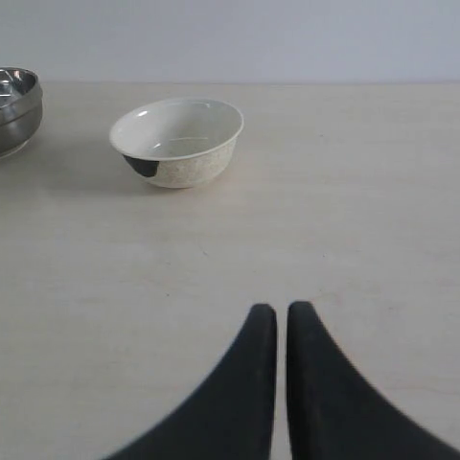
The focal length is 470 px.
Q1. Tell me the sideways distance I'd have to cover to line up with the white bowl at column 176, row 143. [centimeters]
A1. left by 10.8

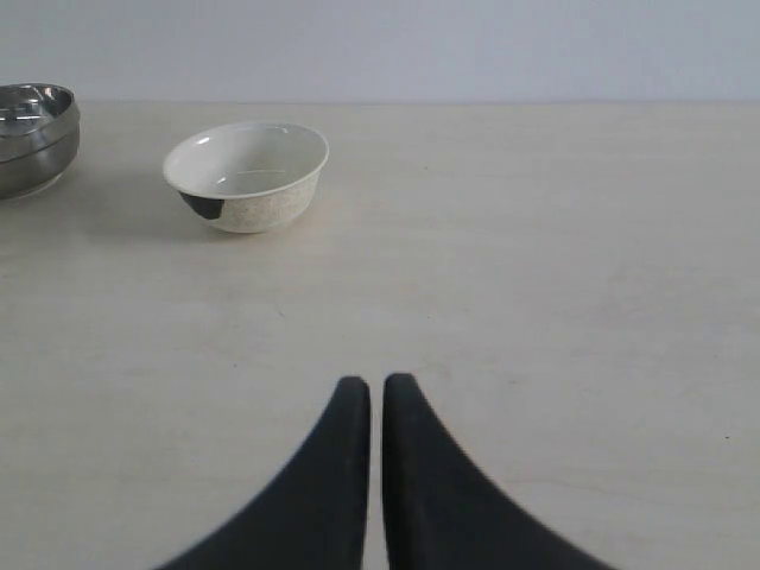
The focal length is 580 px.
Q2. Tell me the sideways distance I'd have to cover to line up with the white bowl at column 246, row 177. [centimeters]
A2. left by 10.8

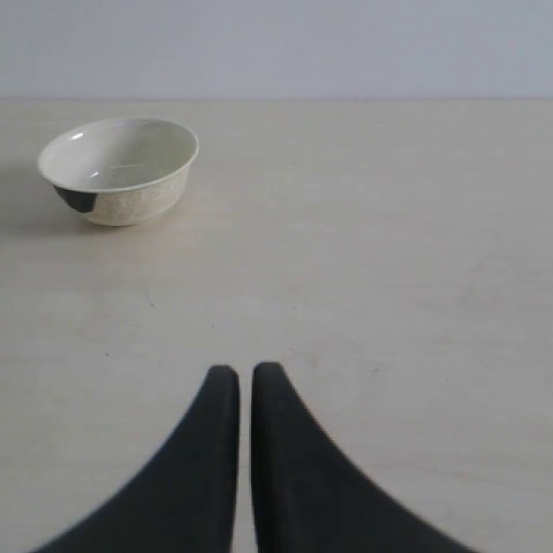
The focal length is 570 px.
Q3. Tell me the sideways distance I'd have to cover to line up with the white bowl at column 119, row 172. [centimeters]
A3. left by 10.8

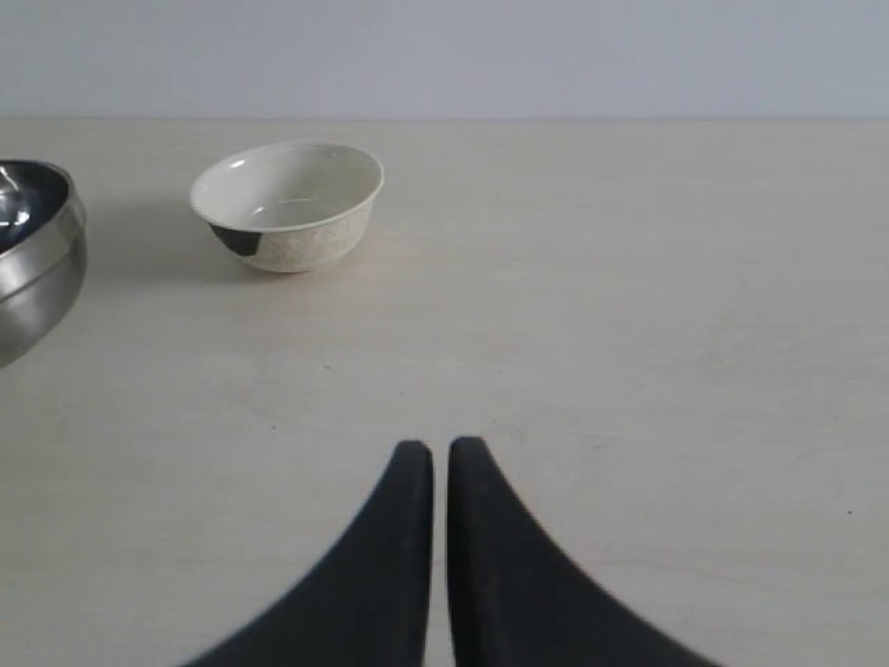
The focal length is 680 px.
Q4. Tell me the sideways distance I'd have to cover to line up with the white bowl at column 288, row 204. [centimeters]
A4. left by 10.8

